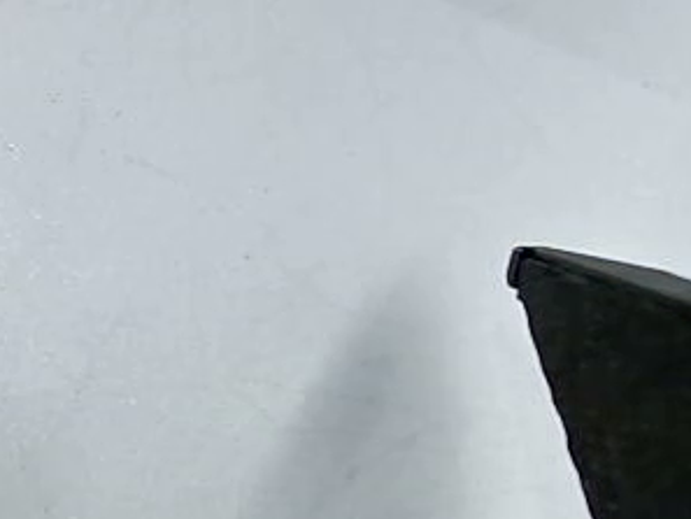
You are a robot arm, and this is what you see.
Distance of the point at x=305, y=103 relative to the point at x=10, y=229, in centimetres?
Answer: 5.7
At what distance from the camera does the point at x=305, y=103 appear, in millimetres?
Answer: 130
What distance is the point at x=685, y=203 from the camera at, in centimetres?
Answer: 14.0
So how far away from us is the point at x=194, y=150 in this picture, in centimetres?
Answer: 12.2
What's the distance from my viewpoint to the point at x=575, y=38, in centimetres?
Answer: 14.8
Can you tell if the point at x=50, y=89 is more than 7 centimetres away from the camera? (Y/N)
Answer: Y
